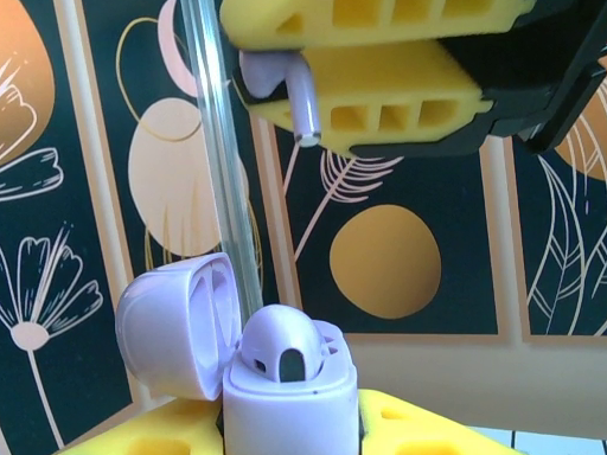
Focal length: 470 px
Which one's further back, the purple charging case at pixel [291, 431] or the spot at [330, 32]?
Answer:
spot at [330, 32]
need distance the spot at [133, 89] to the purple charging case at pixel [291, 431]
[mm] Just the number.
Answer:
687
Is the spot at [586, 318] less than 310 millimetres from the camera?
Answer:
Nope
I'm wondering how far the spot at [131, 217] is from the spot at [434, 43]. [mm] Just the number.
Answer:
574
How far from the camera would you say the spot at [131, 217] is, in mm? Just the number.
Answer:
636
